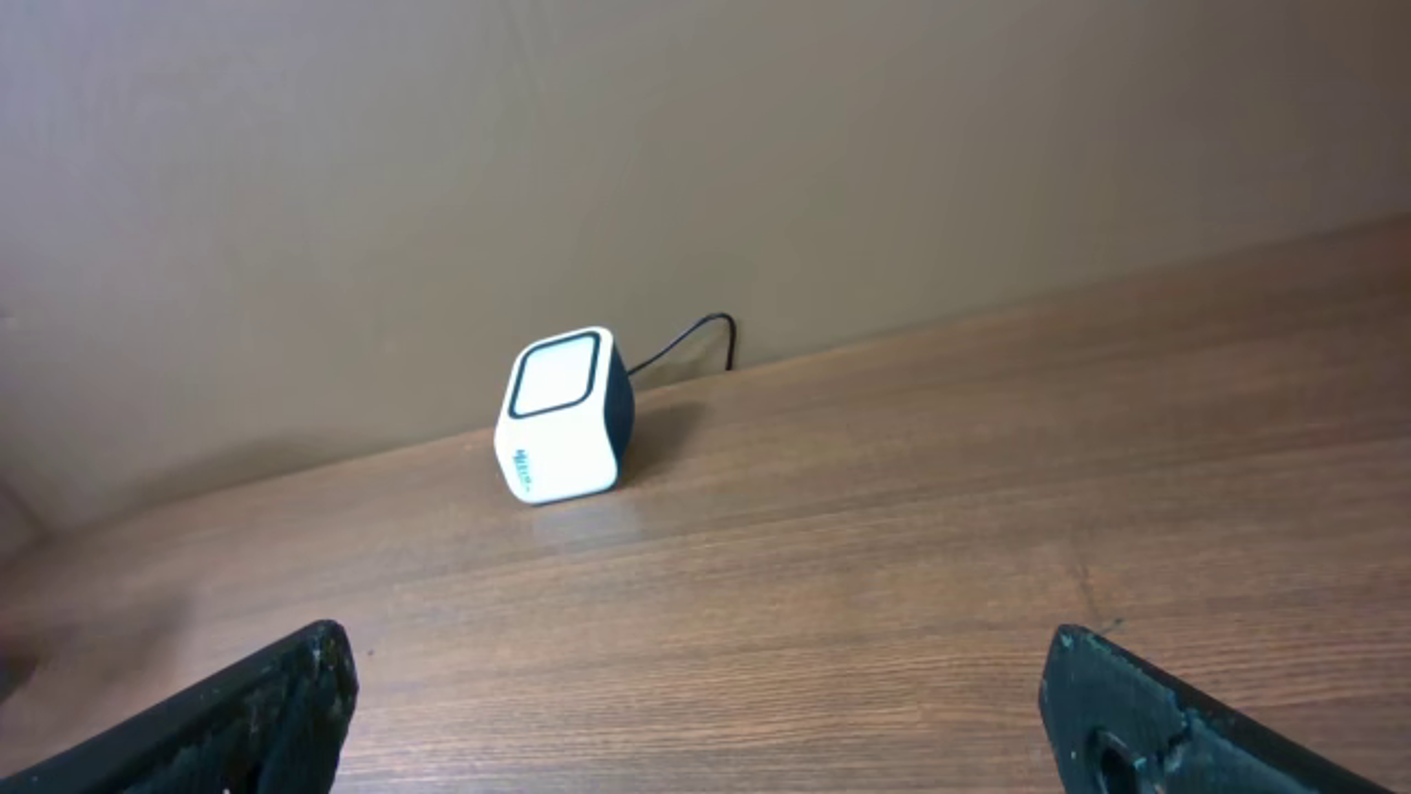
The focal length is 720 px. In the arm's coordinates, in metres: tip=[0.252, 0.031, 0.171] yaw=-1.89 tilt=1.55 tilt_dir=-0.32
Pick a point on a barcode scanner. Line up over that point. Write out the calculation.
Barcode scanner: pixel (565, 415)
Going straight down, the gripper lands: below the picture
Gap right in the picture ≈ -0.141 m
Gap up in the picture ≈ 0.385 m
Picture right, in the arm's axes = (cos(yaw), sin(yaw)) = (cos(-1.89), sin(-1.89)) = (-0.314, -0.949)
Picture up, in the arm's axes = (-sin(yaw), cos(yaw)) = (0.949, -0.314)
Move = gap right * picture right + gap up * picture up = -0.141 * (-0.314, -0.949) + 0.385 * (0.949, -0.314) = (0.410, 0.013) m
Goal = tip + move = (0.252, 0.031) + (0.410, 0.013) = (0.662, 0.044) m
Distance to move = sqrt(0.410^2 + 0.013^2) = 0.410 m
Lined up already (within 0.02 m)? 0.410 >= 0.02, so no
